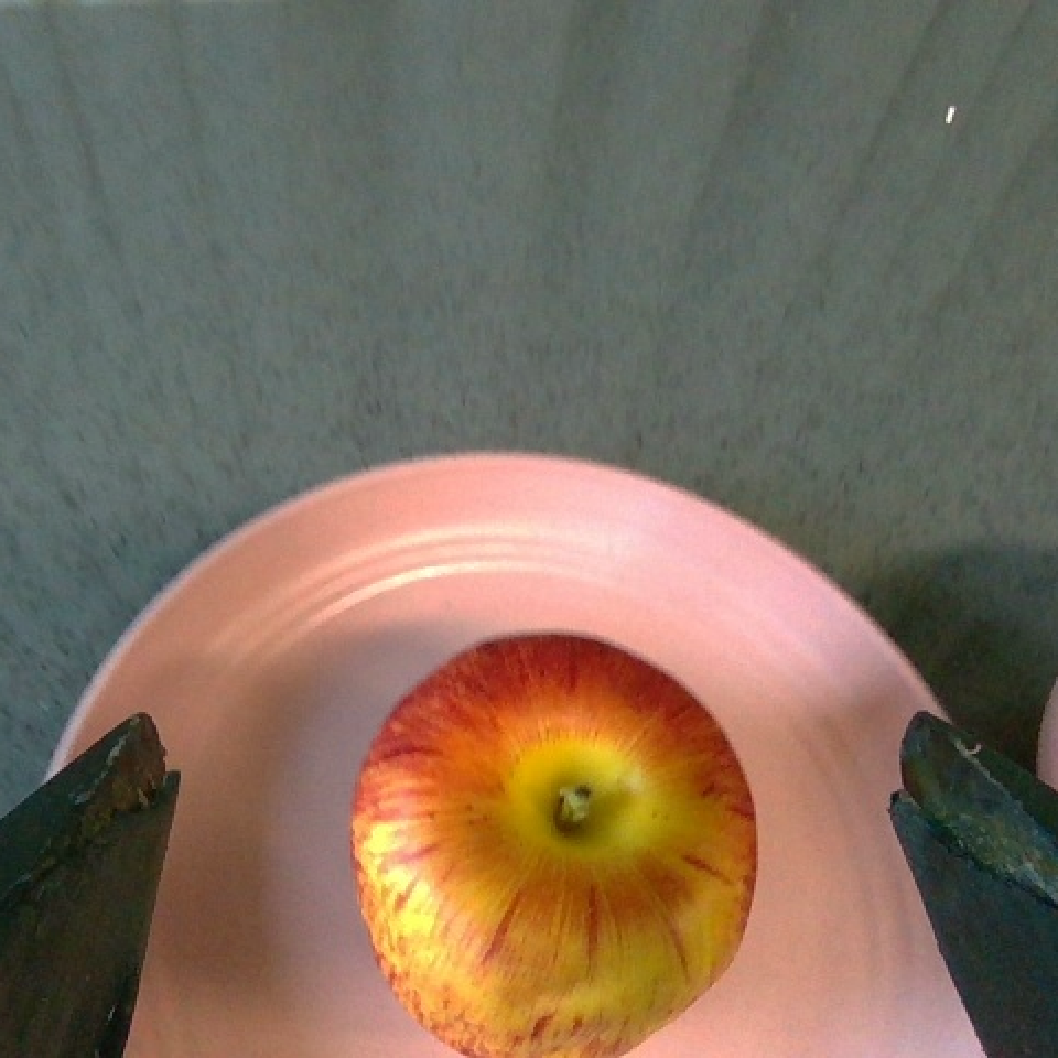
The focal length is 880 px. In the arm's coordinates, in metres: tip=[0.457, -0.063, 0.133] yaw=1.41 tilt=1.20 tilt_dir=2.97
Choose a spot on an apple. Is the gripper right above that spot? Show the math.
Apple: at (554, 843)
Where the gripper would land: (480, 843)
Gap right in the picture ≈ 0.012 m
Gap up in the picture ≈ 0.001 m
Picture right, in the arm's axes = (cos(yaw), sin(yaw)) = (cos(1.41), sin(1.41)) = (0.160, 0.987)
Picture up, in the arm's axes = (-sin(yaw), cos(yaw)) = (-0.987, 0.160)
Move = gap right * picture right + gap up * picture up = 0.012 * (0.160, 0.987) + 0.001 * (-0.987, 0.160) = (0.001, 0.012) m
Goal = tip + move = (0.457, -0.063) + (0.001, 0.012) = (0.458, -0.051) m
Distance to move = sqrt(0.001^2 + 0.012^2) = 0.012 m
Lined up (within 0.02 m)? 0.012 < 0.02, so yes
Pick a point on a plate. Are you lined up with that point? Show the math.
Plate: at (397, 574)
Where the gripper would land: (480, 843)
Gap right in the picture ≈ -0.014 m
Gap up in the picture ≈ 0.087 m
Picture right, in the arm's axes = (cos(yaw), sin(yaw)) = (cos(1.41), sin(1.41)) = (0.160, 0.987)
Picture up, in the arm's axes = (-sin(yaw), cos(yaw)) = (-0.987, 0.160)
Move = gap right * picture right + gap up * picture up = -0.014 * (0.160, 0.987) + 0.087 * (-0.987, 0.160) = (-0.088, 0.000) m
Goal = tip + move = (0.457, -0.063) + (-0.088, 0.000) = (0.369, -0.063) m
Distance to move = sqrt((-0.088)^2 + 0.000^2) = 0.088 m
Lined up (within 0.02 m)? 0.088 >= 0.02, so no
